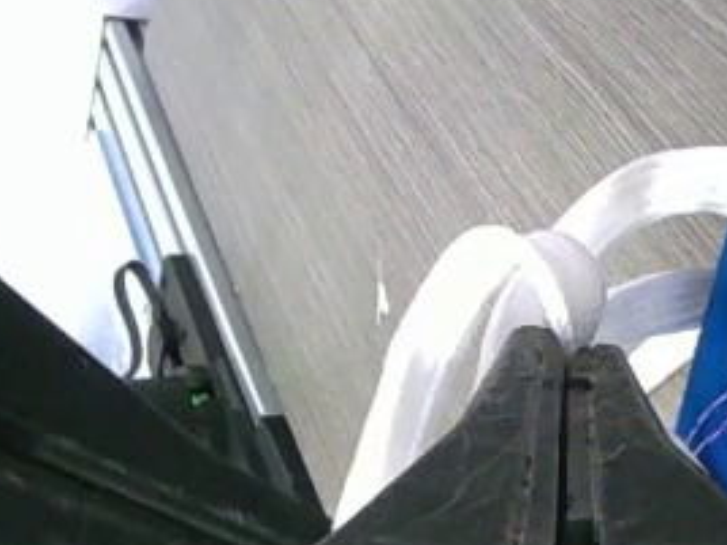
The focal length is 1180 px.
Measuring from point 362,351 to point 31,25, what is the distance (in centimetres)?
41.0

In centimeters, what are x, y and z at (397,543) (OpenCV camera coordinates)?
(0.3, 1.9, 8.3)

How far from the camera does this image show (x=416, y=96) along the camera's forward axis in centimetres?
38.1

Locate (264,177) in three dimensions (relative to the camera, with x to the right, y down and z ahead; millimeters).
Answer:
(-39, -40, 511)

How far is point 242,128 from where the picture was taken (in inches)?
21.16

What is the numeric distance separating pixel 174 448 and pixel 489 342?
4.5 cm

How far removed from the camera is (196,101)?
0.598m

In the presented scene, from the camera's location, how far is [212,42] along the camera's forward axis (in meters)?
0.571

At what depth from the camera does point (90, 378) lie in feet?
0.536

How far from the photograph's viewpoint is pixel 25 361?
0.526 feet

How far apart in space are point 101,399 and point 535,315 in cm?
5.9

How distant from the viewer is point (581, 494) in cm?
9.0

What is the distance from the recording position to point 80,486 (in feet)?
0.522

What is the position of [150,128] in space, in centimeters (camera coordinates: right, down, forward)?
(-11.0, -7.7, 65.5)

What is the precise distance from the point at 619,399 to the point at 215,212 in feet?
1.546

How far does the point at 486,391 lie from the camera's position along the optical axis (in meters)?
0.118
